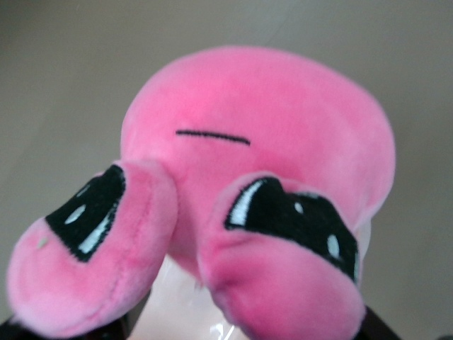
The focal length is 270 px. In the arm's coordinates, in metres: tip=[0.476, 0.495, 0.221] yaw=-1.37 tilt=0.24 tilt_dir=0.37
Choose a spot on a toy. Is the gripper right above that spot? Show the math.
Toy: pixel (262, 178)
Going straight down, the gripper lands at: (226, 232)
Offset right in the image ≈ 0.029 m
Offset up in the image ≈ 0.050 m
Image right, in the arm's axes = (cos(yaw), sin(yaw)) = (cos(-1.37), sin(-1.37)) = (0.199, -0.980)
Image up, in the arm's axes = (-sin(yaw), cos(yaw)) = (0.980, 0.199)
Move = offset right * image right + offset up * image up = 0.029 * (0.199, -0.980) + 0.050 * (0.980, 0.199) = (0.055, -0.018) m
Target = tip + move = (0.476, 0.495) + (0.055, -0.018) = (0.531, 0.477) m
Distance to move = sqrt(0.055^2 + (-0.018)^2) = 0.058 m
Lined up (within 0.02 m)? 0.058 >= 0.02, so no
